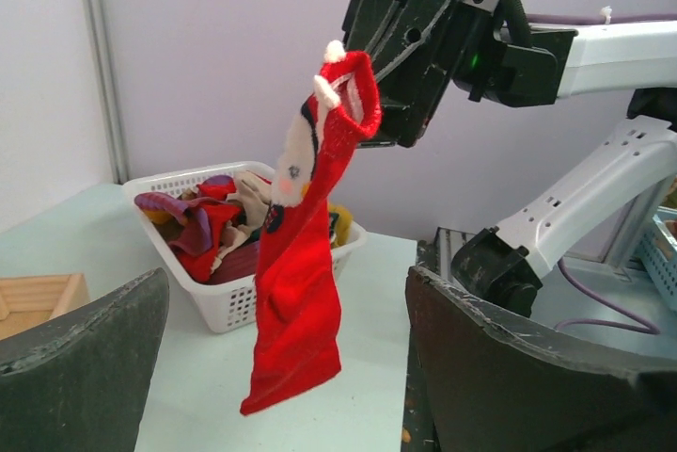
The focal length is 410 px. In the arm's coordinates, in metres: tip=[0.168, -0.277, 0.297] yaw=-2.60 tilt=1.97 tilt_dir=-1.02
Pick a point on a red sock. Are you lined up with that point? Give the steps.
Red sock: pixel (299, 314)
Where the gripper would land if lowered vertically: below the picture
Gap right in the picture: about 0.009 m
Gap up in the picture: about 0.055 m
Picture right, in the arm's axes = (cos(yaw), sin(yaw)) = (cos(-2.60), sin(-2.60)) = (-0.857, -0.516)
Picture up, in the arm's axes = (-sin(yaw), cos(yaw)) = (0.516, -0.857)
Move = gap right * picture right + gap up * picture up = 0.009 * (-0.857, -0.516) + 0.055 * (0.516, -0.857) = (0.021, -0.052) m
New position = tip + move = (0.168, -0.277) + (0.021, -0.052) = (0.189, -0.329) m
Distance to move = sqrt(0.021^2 + (-0.052)^2) = 0.056 m
Lined up (within 0.02 m)? 0.056 >= 0.02, so no
